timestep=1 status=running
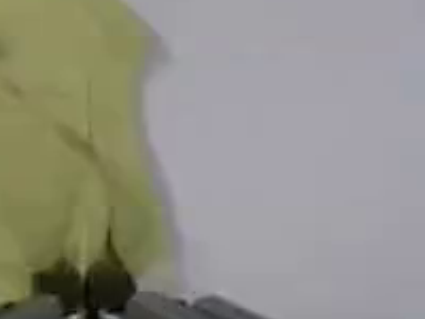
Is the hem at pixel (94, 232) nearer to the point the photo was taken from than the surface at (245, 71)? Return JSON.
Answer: {"result": true}
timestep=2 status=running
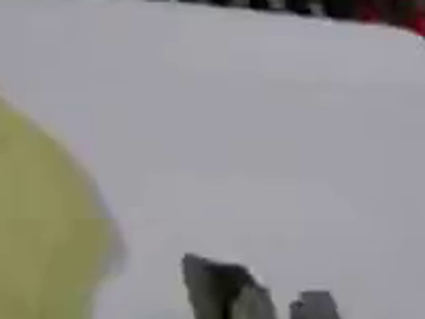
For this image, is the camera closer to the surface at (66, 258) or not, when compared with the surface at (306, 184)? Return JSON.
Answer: {"result": true}
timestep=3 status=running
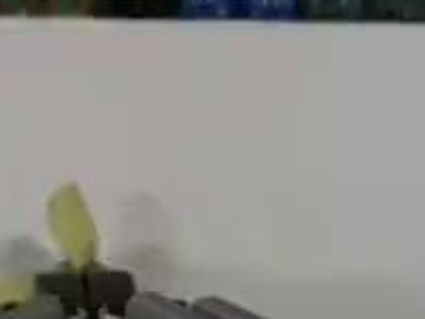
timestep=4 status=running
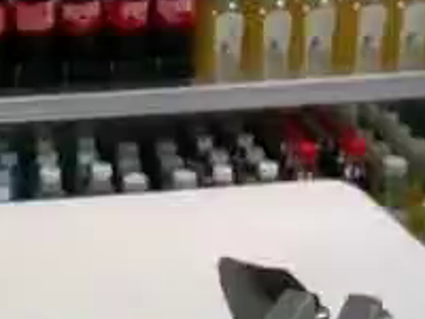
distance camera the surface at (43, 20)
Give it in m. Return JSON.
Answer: {"result_m": 1.013}
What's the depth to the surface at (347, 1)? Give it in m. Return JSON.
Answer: {"result_m": 1.121}
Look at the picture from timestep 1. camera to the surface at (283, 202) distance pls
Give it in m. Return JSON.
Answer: {"result_m": 0.277}
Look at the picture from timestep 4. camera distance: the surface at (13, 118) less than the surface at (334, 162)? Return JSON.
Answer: {"result": true}
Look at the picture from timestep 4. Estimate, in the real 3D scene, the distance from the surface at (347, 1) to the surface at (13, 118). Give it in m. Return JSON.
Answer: {"result_m": 0.536}
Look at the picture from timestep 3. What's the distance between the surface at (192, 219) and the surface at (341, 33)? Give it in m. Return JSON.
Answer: {"result_m": 0.140}
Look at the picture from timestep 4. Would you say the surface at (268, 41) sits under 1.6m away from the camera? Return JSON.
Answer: {"result": true}
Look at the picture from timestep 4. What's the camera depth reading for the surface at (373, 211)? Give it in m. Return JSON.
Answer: {"result_m": 0.600}
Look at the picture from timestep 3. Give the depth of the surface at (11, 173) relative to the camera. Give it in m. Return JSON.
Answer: {"result_m": 0.268}
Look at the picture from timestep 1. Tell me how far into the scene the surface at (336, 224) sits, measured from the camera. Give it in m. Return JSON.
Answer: {"result_m": 0.271}
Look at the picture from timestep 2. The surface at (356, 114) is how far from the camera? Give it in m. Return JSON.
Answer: {"result_m": 0.567}
